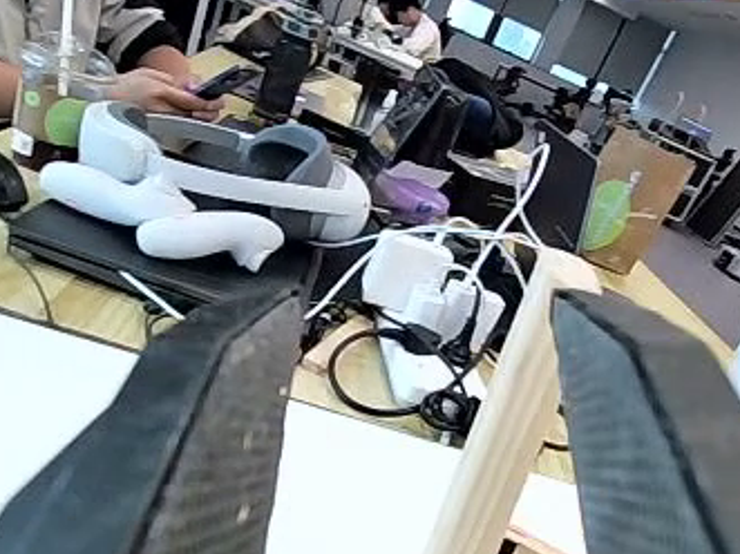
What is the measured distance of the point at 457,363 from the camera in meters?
0.637

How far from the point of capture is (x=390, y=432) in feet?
1.759

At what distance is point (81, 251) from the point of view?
0.578 m

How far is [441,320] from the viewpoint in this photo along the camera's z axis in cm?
65.9

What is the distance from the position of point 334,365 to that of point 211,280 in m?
0.132

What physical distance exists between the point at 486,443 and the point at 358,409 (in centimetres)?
37.6

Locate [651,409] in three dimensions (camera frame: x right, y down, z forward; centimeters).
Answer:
(2.8, 1.3, 6.4)

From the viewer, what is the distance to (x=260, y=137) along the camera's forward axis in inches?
33.08

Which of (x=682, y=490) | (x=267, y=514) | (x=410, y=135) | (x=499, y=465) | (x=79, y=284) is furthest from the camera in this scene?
(x=410, y=135)

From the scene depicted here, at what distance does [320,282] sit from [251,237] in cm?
9.0

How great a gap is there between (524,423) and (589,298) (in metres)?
0.101

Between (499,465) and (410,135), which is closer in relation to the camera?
(499,465)

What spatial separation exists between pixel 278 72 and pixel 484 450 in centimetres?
126.2

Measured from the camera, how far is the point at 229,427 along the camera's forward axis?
0.073 m

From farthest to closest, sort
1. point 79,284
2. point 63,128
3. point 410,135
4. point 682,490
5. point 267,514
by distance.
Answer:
point 410,135
point 63,128
point 79,284
point 267,514
point 682,490

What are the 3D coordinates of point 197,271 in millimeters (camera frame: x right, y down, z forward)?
(-152, -5, 620)

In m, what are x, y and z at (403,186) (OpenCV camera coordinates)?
(0.055, -0.148, 1.104)

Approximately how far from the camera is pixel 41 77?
28.25 inches

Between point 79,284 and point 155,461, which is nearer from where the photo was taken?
point 155,461

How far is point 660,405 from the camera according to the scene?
6.4cm

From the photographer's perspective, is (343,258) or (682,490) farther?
(343,258)

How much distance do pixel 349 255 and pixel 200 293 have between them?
0.218m

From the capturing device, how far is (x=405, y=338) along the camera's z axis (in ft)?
2.126
